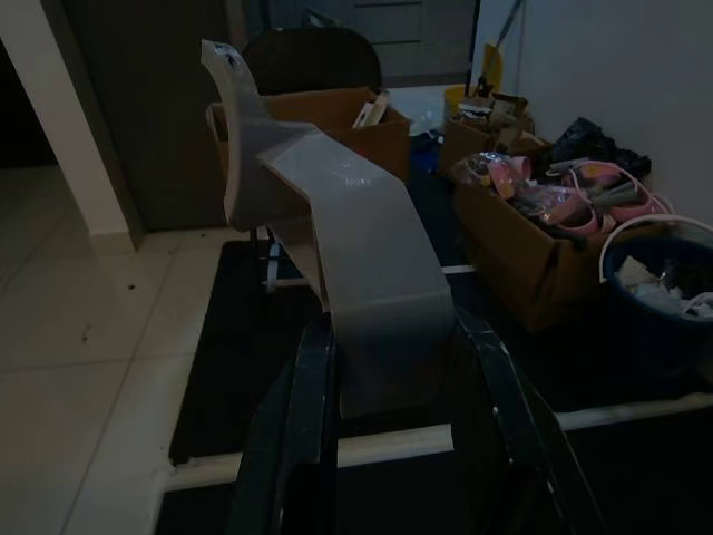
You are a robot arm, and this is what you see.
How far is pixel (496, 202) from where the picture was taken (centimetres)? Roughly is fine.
Around 115 cm.
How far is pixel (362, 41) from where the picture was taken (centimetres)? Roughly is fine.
Around 118 cm.
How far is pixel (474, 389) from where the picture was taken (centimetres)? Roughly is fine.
Around 8 cm.
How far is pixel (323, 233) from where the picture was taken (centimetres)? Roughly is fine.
Around 10 cm.
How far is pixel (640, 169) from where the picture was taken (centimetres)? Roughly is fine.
Around 116 cm.
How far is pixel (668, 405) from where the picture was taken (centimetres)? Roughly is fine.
Around 95 cm.
